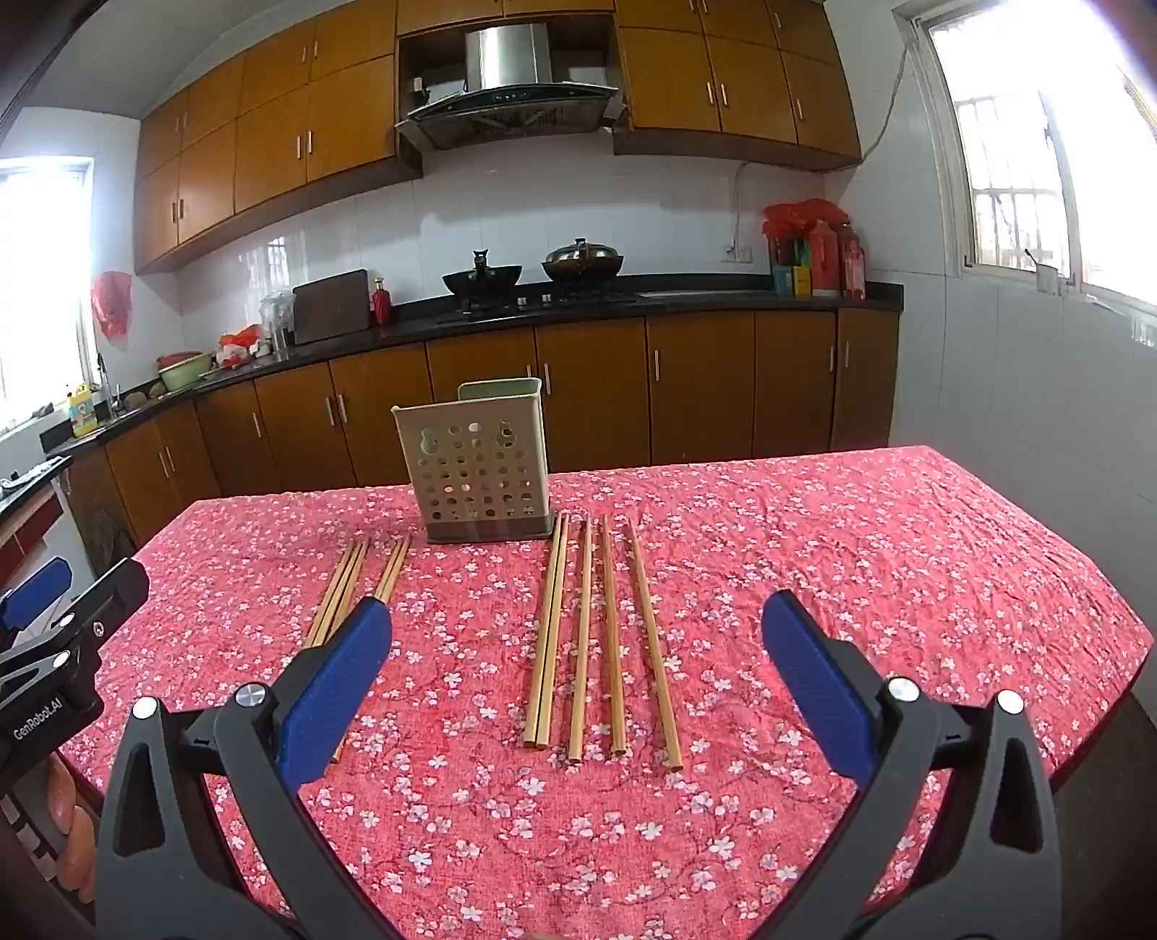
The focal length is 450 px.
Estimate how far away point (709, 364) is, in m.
1.515
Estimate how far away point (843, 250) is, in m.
1.498
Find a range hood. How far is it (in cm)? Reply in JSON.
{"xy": [512, 96], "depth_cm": 117.9}
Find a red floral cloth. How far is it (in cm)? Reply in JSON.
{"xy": [468, 834], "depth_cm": 16.4}
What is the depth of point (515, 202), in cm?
172.6
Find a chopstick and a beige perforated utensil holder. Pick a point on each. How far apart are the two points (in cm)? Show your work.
Chopstick: at (641, 569), depth ≈ 36.1 cm
Beige perforated utensil holder: at (476, 452), depth ≈ 38.5 cm
Difference in the image plane ≈ 17.2 cm
Depth difference = 38.5 - 36.1 = 2.4 cm
Total distance = √(difference in the image plane² + depth difference²) = √(17.2² + 2.4²) = 17.4 cm
